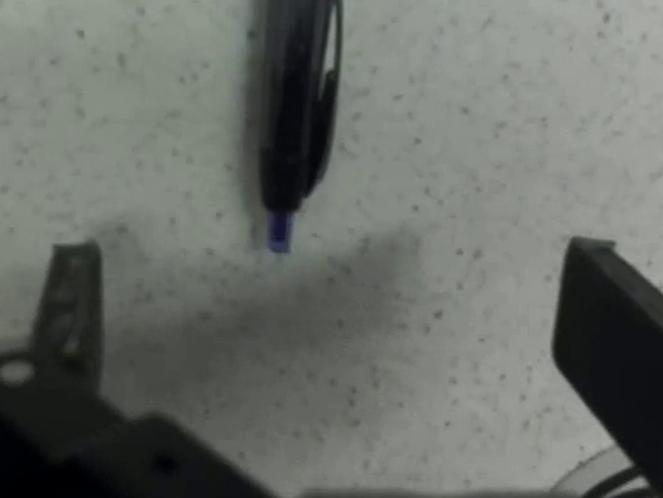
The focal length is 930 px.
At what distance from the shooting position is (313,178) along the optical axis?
194 mm

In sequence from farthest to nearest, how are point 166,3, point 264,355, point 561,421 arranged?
point 561,421
point 264,355
point 166,3

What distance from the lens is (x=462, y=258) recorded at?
220 millimetres

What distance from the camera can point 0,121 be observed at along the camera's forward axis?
0.169 metres

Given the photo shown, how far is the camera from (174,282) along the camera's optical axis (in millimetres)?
198

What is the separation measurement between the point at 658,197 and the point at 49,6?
0.146 metres

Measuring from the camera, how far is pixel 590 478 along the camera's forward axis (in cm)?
25.9

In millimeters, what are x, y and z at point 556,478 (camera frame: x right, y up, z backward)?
(56, -58, -262)

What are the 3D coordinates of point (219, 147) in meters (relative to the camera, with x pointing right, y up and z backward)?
(-0.023, 0.021, -0.187)

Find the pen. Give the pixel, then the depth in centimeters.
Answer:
(301, 29), 17.7 centimeters

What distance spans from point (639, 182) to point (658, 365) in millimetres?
94

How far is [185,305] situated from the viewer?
0.201 m

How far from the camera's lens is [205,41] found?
177 millimetres

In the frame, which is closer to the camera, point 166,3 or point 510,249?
point 166,3

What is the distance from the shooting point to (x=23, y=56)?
16.5cm

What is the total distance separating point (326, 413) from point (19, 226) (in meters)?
0.088

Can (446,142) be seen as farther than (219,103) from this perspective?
Yes

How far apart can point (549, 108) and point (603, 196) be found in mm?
28
